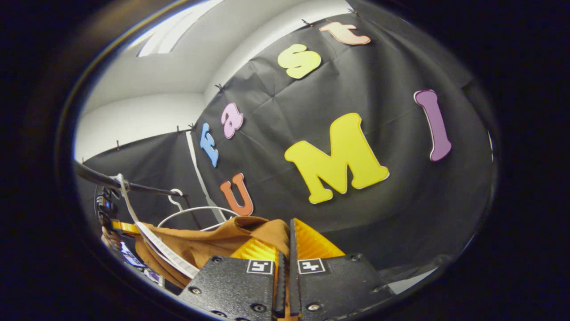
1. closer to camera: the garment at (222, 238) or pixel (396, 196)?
the garment at (222, 238)
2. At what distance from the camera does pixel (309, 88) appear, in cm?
49.9 cm
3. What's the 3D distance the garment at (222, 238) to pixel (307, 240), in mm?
97 mm
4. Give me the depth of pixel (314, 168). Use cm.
51.8 cm
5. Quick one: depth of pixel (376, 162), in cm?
40.1 cm
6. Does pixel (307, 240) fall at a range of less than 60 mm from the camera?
nope
